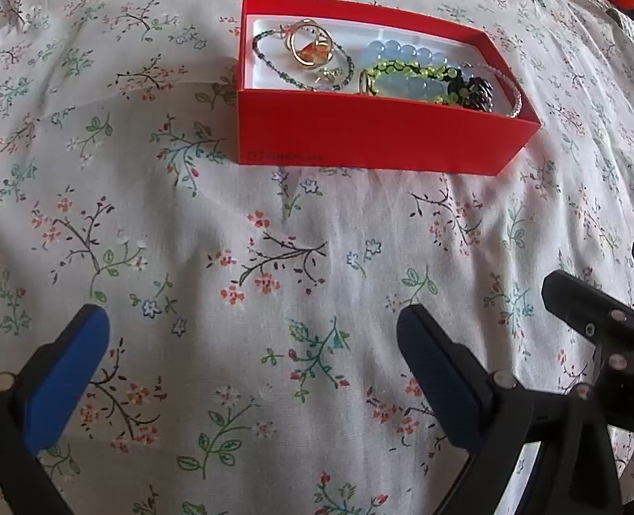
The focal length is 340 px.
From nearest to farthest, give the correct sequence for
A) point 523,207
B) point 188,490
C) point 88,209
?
point 188,490 → point 88,209 → point 523,207

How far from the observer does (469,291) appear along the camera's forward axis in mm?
185

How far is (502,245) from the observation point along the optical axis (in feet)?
0.650

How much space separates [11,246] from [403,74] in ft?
0.833

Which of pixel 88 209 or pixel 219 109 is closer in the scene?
pixel 88 209

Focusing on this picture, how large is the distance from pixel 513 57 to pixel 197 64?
30.8cm

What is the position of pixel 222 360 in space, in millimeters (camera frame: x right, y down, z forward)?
(-40, 47, 146)

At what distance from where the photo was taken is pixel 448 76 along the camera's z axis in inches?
6.82

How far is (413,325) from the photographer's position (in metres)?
0.107

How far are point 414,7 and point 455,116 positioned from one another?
0.206 metres

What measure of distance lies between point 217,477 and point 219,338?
6.7 cm

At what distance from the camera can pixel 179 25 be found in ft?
0.690

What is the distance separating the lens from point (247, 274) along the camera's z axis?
0.536 feet

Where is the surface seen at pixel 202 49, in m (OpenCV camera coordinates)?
(-0.079, -0.151, 0.206)

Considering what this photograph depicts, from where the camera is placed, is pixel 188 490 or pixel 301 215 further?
pixel 301 215

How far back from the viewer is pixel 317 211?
0.183 m

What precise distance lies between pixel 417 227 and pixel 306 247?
6.7 cm

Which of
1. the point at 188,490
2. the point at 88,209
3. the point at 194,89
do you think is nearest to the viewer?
the point at 188,490

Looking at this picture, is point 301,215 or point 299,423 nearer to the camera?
point 299,423

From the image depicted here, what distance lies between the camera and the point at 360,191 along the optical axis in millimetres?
192

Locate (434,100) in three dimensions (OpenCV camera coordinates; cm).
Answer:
(7.1, -8.5, 17.4)

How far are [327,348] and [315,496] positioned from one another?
0.074m

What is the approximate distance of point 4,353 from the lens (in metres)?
0.129
